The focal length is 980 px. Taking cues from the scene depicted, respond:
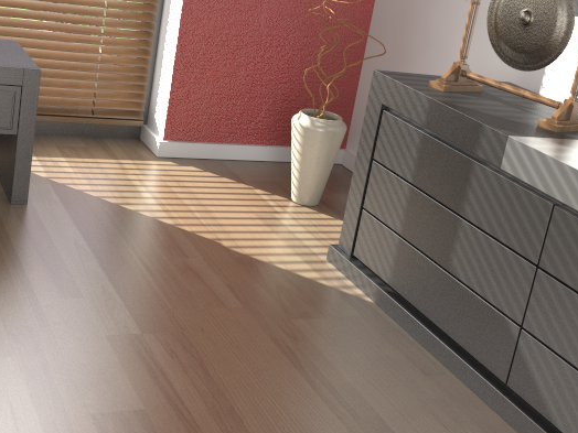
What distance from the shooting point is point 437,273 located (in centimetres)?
252

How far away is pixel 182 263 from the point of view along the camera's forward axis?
9.14 feet

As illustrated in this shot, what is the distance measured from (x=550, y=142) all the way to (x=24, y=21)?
2.07 metres

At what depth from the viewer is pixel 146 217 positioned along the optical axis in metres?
3.08

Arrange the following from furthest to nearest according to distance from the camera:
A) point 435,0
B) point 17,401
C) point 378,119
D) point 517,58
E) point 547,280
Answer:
point 435,0 → point 378,119 → point 517,58 → point 547,280 → point 17,401

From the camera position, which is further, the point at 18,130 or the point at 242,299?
the point at 18,130

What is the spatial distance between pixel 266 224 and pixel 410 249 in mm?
714

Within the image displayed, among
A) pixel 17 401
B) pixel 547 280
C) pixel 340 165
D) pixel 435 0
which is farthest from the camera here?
pixel 340 165

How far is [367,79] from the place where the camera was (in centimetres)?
392

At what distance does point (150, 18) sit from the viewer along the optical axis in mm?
3701

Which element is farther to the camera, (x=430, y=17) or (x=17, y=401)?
(x=430, y=17)

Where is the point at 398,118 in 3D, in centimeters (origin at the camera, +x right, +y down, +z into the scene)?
(30, -27, 269)

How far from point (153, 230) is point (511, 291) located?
3.88 ft

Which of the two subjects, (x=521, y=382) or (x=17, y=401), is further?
(x=521, y=382)

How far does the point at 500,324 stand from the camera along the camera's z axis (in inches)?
90.3

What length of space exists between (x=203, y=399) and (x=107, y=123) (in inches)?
74.4

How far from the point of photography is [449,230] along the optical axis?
2.48 meters

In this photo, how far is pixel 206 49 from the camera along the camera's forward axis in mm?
3651

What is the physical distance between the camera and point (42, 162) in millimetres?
3416

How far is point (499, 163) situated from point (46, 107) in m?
1.99

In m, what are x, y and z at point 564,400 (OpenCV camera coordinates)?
(0.59, 0.39, 2.10)

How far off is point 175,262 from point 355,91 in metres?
1.49

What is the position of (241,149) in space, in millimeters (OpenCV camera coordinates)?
(-188, -265, 3845)
